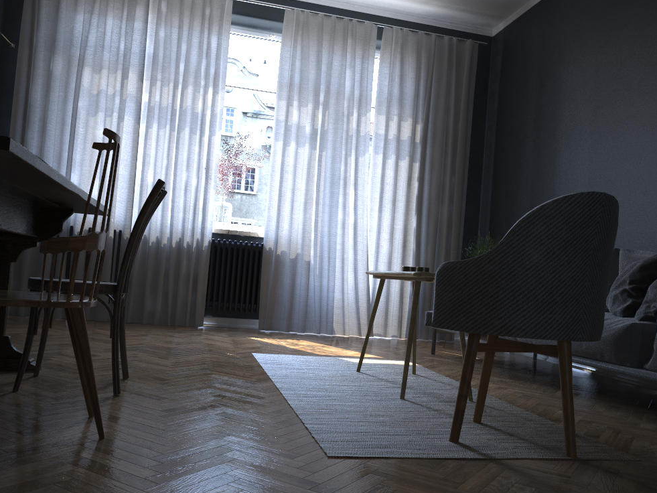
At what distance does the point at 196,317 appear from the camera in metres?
4.86

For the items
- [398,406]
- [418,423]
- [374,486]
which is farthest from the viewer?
[398,406]

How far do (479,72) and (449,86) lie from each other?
1.58ft

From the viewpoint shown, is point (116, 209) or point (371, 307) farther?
point (371, 307)

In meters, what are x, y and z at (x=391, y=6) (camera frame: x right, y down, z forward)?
(0.57, -2.18, 5.45)

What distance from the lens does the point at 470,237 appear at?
5.68 metres

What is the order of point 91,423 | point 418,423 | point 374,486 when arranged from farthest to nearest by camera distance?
point 418,423 > point 91,423 > point 374,486

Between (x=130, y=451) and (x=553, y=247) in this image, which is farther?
(x=553, y=247)

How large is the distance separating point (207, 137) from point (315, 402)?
323 cm

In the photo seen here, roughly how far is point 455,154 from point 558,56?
1.21 metres

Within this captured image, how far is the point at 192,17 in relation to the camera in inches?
194

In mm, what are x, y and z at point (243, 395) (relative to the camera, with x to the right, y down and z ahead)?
(-335, 588, 2330)

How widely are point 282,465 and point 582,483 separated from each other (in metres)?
0.79

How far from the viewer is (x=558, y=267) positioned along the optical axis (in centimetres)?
178

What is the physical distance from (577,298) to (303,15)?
4138 mm

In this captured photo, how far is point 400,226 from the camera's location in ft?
17.5

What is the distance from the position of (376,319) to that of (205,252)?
1597mm

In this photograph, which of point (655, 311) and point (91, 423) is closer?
point (91, 423)

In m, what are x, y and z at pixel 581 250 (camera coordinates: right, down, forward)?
(0.76, 0.01, 1.79)

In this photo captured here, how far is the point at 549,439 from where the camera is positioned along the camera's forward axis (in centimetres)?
199

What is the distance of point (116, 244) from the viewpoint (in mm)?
4800

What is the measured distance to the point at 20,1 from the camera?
15.9 ft

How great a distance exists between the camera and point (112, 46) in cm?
482
